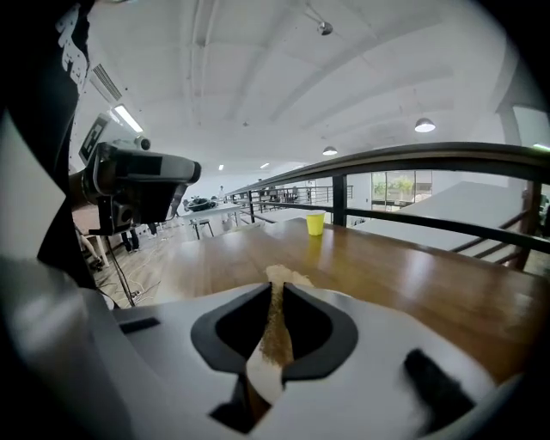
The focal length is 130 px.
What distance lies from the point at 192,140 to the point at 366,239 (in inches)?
201.01

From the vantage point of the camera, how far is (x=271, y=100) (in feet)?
9.755

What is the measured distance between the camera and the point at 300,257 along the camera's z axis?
30.7 centimetres

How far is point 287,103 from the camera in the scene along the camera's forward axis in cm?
312.2

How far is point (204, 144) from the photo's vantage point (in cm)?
365.3

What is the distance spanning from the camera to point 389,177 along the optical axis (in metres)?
4.433

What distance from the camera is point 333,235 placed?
42.3 cm

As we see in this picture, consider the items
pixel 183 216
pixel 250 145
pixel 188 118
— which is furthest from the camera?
pixel 250 145

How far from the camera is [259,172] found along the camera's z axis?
17.891 ft

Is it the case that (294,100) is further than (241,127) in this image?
No

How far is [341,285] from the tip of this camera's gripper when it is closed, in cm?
15.4

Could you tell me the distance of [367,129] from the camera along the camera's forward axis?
3656 mm

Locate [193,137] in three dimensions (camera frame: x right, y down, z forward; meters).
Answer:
(-2.760, -2.698, 3.360)

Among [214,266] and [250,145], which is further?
[250,145]

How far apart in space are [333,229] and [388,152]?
34.1 cm

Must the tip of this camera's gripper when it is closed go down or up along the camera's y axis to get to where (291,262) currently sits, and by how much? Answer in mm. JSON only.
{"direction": "down", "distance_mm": 46}

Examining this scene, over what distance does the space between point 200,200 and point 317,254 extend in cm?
209.1

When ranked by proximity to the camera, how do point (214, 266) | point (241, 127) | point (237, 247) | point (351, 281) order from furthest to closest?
point (241, 127) > point (237, 247) > point (214, 266) > point (351, 281)

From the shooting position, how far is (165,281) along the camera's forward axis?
22.1 cm

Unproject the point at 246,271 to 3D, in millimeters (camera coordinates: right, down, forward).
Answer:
(-69, 113, 264)

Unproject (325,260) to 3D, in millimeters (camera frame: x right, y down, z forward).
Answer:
(106, 93, 276)

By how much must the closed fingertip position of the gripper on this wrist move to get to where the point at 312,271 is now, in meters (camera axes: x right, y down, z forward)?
(0.075, 0.051, 0.139)

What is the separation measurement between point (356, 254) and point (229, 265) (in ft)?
1.015

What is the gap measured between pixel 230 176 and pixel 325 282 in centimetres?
576.1

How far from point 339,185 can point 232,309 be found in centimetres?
61.5

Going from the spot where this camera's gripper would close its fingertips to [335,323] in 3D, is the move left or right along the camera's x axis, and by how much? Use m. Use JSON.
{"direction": "right", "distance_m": 0.035}

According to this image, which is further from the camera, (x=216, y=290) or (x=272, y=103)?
(x=272, y=103)
